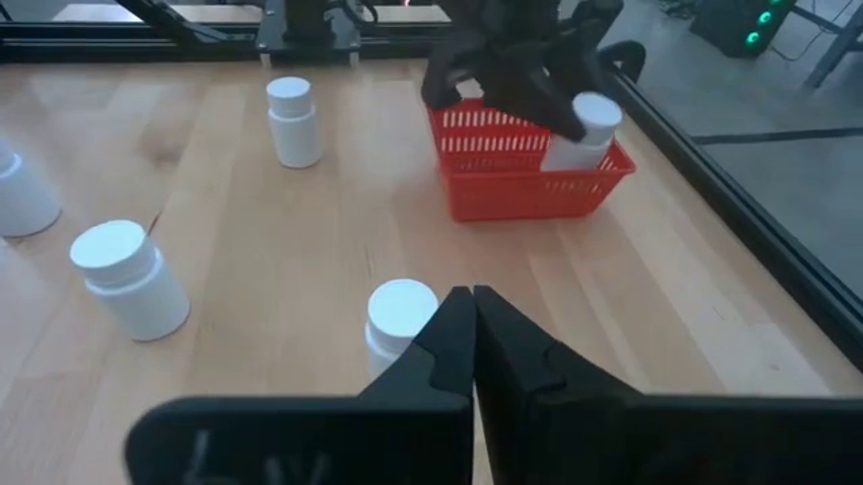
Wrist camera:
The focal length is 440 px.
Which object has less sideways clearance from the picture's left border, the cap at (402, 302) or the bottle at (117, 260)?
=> the bottle
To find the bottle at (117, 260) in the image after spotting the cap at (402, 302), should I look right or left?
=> left
